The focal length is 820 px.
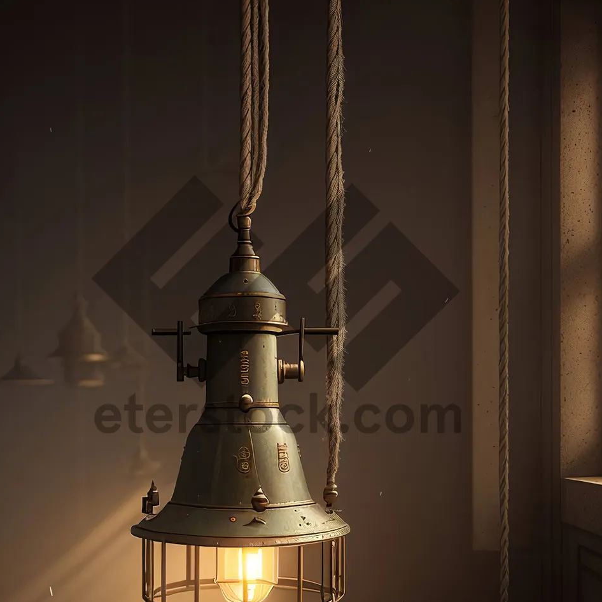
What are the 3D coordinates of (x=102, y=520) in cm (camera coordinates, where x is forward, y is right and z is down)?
(174, -42, 47)

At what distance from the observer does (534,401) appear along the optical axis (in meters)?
1.78

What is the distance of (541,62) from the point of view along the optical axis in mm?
1817

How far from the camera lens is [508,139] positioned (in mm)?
1756

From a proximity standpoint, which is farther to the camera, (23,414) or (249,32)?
(23,414)

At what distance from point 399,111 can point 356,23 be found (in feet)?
0.72

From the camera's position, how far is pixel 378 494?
1.76 m

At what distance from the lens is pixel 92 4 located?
181cm

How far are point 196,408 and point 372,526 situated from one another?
1.49 feet

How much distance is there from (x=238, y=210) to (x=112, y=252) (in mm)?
721

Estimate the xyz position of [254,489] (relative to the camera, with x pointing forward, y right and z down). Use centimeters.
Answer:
(102, -6, 23)

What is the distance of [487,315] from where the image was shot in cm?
180

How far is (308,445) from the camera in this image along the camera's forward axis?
5.75 ft

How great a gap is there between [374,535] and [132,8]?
1.28 meters

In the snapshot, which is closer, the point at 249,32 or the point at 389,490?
the point at 249,32

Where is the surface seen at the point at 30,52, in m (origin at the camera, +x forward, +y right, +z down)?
(1.80, -0.60, -0.56)

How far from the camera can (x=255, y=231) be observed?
1787 mm

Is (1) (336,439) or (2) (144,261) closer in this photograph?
(1) (336,439)

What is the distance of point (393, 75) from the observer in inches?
72.0

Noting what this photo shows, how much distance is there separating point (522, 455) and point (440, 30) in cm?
95

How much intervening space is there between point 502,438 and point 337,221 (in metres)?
0.68
